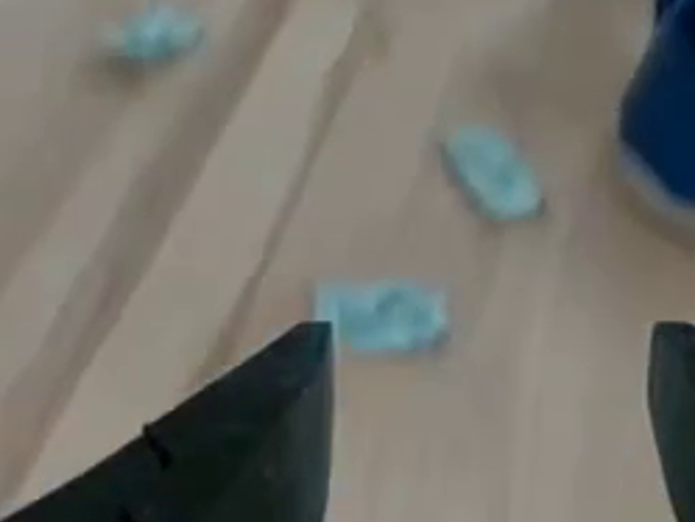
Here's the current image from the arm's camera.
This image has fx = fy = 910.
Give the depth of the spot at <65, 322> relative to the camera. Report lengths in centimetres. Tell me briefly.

It's 35.5 centimeters away.

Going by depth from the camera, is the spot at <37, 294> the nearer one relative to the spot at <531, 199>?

Yes

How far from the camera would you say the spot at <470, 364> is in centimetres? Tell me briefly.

36.7 centimeters or so.

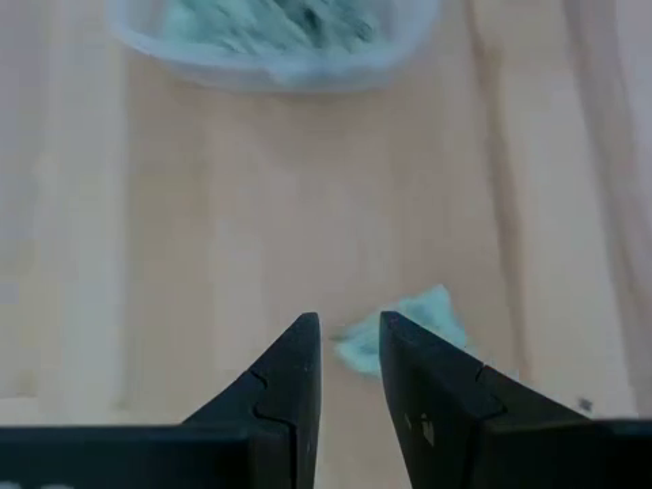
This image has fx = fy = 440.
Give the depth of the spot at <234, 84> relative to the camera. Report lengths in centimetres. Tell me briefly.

It's 23.3 centimeters away.

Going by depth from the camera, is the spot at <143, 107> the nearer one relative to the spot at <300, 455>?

No

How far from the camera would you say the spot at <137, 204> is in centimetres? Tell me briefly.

22.4 centimeters or so.

